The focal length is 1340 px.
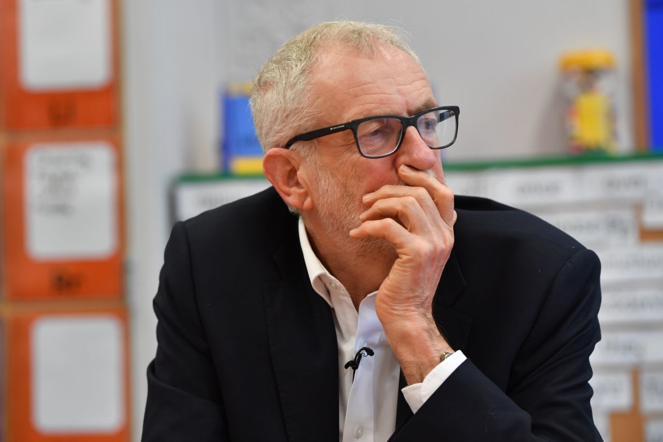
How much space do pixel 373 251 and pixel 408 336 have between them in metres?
0.30

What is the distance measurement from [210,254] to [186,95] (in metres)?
3.04

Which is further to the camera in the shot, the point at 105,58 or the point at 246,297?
the point at 105,58

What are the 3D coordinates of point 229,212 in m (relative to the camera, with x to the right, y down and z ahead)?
(-0.24, -0.02, 3.15)

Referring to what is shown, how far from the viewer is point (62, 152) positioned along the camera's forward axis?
18.0ft

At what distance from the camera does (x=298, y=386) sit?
2.72 m

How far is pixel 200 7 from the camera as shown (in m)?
6.14

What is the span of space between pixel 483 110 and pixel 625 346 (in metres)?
1.39

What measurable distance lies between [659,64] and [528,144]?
66cm

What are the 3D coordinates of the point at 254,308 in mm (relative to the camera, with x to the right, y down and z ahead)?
(-165, 188, 2869)

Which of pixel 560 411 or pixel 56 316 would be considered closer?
pixel 560 411

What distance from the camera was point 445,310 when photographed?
276 cm

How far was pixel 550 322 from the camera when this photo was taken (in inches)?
105

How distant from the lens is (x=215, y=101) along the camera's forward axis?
6352 millimetres

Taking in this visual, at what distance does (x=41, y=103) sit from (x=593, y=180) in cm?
225

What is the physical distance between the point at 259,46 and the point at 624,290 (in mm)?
2183

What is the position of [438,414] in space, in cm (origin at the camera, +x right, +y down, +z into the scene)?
(19, 35, 242)

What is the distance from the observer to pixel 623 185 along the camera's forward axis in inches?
195

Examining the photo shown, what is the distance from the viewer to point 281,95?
2.89 metres

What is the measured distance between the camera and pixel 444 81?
596cm

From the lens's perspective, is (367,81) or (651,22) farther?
(651,22)
